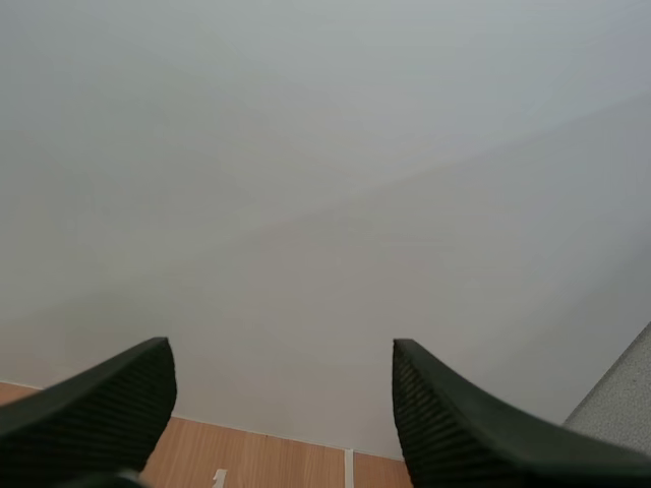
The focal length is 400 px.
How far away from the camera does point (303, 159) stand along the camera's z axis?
13.76 inches

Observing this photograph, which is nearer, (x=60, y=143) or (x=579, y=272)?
(x=60, y=143)

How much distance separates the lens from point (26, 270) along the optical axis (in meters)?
0.410

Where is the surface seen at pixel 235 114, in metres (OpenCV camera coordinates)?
(-0.078, -0.113, 0.331)

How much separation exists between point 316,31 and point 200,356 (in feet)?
1.204

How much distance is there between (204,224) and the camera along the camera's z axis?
38.0 cm

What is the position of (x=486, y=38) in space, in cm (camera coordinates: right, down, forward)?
(12.3, -16.3, 30.4)

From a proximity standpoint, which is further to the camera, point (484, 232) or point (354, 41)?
point (484, 232)

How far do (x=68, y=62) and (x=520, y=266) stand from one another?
447 millimetres

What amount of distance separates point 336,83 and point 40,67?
238 mm

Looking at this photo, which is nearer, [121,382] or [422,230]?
[121,382]

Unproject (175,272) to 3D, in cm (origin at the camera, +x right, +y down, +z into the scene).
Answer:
(-15.8, 2.6, 40.8)

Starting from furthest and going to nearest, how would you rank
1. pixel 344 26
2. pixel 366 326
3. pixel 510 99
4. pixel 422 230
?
1. pixel 366 326
2. pixel 422 230
3. pixel 510 99
4. pixel 344 26

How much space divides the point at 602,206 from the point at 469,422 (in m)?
0.390

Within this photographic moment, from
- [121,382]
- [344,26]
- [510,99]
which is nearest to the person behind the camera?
[121,382]

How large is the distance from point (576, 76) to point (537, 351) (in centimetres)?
29.9

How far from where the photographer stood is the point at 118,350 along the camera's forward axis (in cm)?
46.3

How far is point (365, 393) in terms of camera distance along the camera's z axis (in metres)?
0.492

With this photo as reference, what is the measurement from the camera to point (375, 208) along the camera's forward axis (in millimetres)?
372

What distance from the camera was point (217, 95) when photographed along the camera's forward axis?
0.324 meters

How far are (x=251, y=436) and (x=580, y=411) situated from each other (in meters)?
0.431

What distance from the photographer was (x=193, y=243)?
1.282 ft

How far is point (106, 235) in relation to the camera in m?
0.387
